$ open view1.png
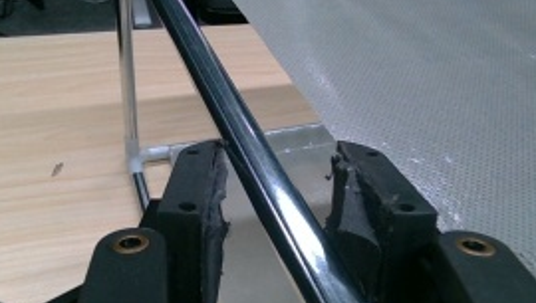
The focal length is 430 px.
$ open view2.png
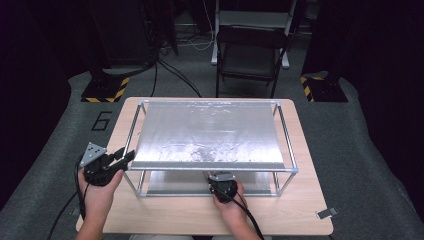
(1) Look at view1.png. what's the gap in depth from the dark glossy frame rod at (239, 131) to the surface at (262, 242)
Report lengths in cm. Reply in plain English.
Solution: by 21.2 centimeters
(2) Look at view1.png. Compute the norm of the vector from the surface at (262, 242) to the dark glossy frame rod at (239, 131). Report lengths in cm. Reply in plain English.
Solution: Roughly 22.3 centimeters in a straight line.
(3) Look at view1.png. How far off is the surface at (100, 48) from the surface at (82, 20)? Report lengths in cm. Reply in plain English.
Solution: I get 149.6 centimeters.
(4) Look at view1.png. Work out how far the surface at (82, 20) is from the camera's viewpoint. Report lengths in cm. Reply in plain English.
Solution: I'd estimate 176.9 centimeters.
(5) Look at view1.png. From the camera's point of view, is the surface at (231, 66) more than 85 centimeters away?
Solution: No
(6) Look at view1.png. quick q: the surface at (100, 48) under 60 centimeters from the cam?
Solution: Yes
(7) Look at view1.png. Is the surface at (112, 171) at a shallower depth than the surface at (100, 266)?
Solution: No
